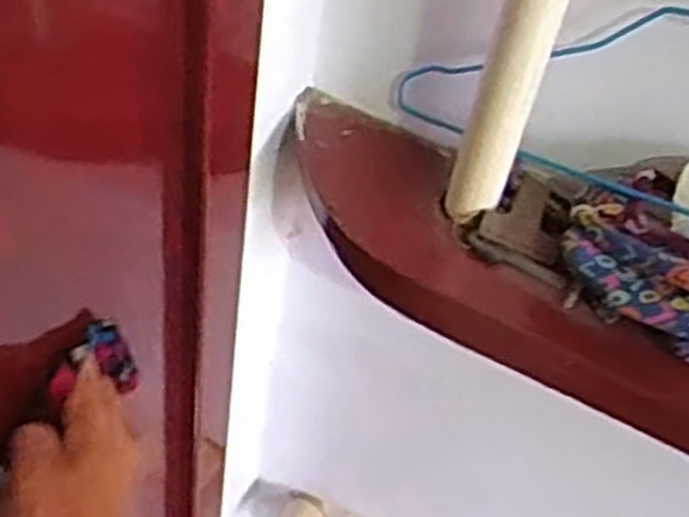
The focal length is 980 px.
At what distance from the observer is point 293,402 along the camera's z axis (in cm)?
98.1

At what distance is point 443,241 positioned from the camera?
63.2 cm

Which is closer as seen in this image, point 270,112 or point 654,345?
point 654,345

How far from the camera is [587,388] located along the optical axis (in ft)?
2.037

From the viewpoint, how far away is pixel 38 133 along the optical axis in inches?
28.41

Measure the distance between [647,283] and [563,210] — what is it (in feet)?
0.248

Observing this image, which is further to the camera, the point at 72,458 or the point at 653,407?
the point at 653,407

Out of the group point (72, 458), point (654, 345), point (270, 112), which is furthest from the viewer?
point (270, 112)

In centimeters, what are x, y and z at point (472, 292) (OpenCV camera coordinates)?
(7.8, 2.1, 61.8)

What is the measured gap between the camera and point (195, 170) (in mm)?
581

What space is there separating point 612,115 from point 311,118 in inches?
7.85

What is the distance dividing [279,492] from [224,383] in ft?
1.099

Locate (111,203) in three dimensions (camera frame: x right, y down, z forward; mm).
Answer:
(-258, -60, 1069)

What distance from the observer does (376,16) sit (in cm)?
63.6

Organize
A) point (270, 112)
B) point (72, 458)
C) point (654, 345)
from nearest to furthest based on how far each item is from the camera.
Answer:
1. point (72, 458)
2. point (654, 345)
3. point (270, 112)

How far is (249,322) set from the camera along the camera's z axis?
36.85 inches

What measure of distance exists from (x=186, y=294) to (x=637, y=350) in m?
0.293

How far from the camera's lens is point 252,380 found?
1.001 m

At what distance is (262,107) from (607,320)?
0.950 feet

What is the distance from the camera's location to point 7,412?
480mm

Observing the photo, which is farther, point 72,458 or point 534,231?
point 534,231

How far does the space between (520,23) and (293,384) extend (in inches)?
20.25

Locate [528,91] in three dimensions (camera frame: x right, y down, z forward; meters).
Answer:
(0.102, -0.093, 0.571)
